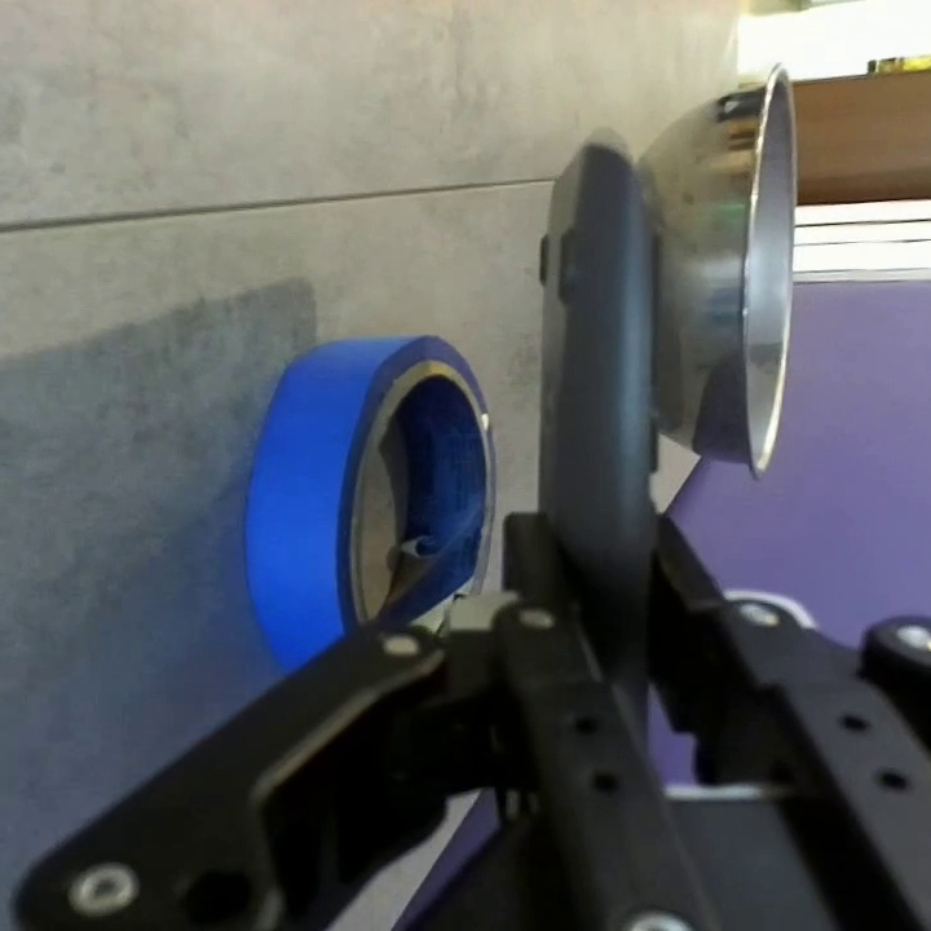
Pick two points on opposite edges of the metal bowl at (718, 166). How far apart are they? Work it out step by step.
True span ≈ 16.3 cm
Edges: (716, 101), (725, 459)
Span in pixels = sqrt((725 - 716)^2 + (459 - 101)^2) = 358 px
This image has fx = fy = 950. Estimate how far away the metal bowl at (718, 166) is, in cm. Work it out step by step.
Depth = focal length * true span / span in pixels = 950 * 16.3 / 358 = 43.3 cm
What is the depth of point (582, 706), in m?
0.100
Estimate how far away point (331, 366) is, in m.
0.225
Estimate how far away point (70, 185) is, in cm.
16.3
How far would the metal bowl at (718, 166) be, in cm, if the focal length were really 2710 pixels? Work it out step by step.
Depth = focal length * true span / span in pixels = 2710 * 16.3 / 358 = 123.4 cm
